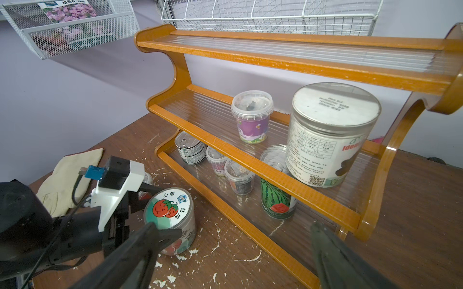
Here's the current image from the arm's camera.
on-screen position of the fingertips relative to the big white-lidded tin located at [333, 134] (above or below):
below
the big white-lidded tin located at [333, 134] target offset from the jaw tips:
right by 98 millimetres, up by 21 millimetres and forward by 83 millimetres
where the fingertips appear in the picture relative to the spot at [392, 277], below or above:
above
